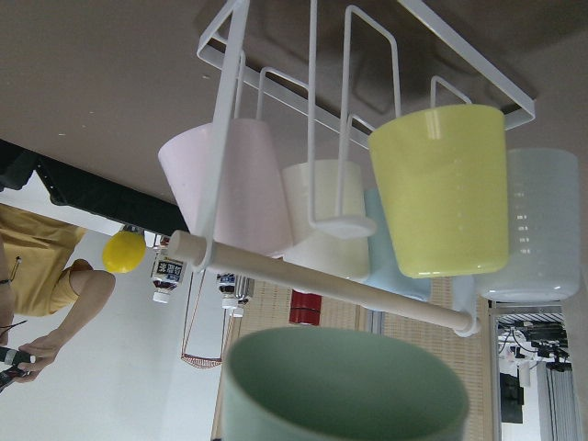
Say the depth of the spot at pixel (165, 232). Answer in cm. about 61.4 cm
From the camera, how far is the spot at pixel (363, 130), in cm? about 38.9 cm
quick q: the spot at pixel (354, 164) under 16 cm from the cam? nope
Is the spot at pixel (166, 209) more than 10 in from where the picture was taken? yep
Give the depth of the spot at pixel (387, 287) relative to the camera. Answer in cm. about 29.3 cm
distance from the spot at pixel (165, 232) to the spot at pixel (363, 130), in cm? about 34.8 cm
